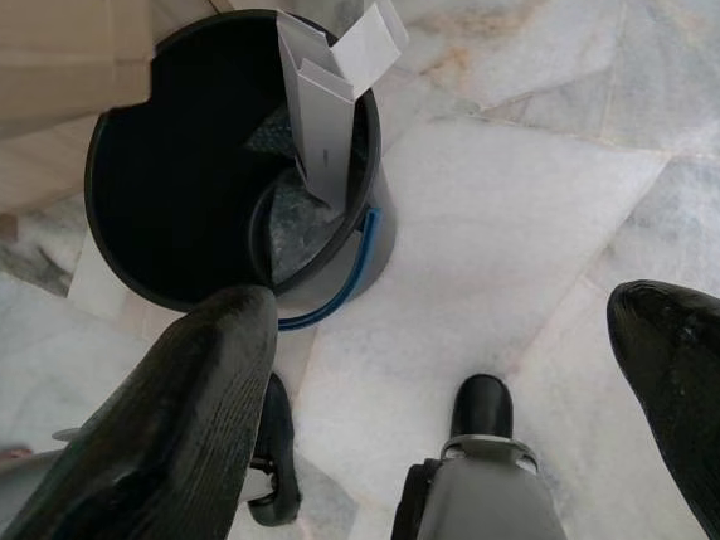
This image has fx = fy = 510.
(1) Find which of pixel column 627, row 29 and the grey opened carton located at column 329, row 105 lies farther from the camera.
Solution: pixel column 627, row 29
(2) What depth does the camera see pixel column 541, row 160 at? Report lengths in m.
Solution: about 0.637 m
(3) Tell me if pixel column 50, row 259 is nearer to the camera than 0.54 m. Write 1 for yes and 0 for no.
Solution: 0
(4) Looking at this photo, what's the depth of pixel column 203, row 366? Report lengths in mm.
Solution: about 68 mm
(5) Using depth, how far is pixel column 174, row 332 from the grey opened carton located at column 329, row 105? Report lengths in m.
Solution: about 0.370 m
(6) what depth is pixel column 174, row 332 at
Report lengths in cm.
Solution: about 7.6 cm
